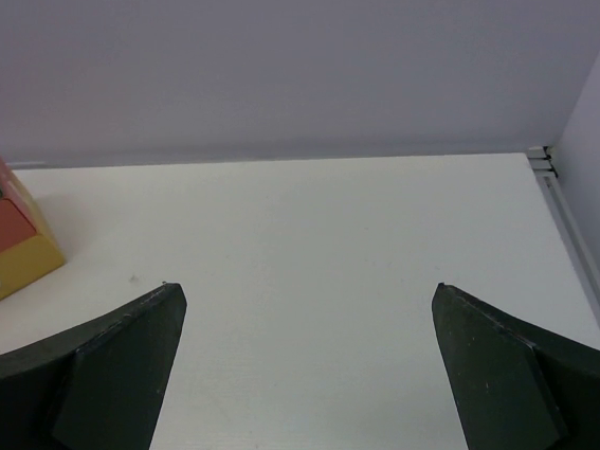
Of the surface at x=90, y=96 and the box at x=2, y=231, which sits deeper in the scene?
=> The surface at x=90, y=96.
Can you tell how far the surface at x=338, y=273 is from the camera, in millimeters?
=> 574 millimeters.
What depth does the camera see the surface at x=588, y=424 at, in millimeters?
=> 64 millimeters.
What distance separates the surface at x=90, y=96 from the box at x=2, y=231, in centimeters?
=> 30.1 centimeters.
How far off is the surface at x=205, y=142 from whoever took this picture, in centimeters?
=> 79.3 centimeters.
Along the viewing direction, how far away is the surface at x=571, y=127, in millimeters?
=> 674 millimeters.
